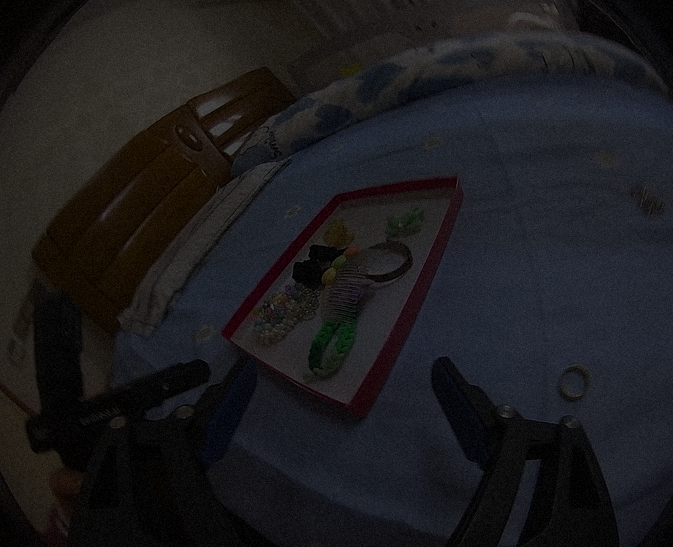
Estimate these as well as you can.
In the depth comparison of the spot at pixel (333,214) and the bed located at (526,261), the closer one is the bed located at (526,261).
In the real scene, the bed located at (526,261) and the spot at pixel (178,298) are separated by sixty-eight centimetres, point to point.
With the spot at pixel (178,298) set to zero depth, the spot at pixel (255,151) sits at thirty-seven centimetres.
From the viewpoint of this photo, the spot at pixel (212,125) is one hundred one centimetres away.
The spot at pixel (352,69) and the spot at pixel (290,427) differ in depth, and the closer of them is the spot at pixel (290,427).
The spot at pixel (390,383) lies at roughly eighteen centimetres from the camera.
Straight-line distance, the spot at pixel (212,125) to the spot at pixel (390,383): one hundred forty-one centimetres.
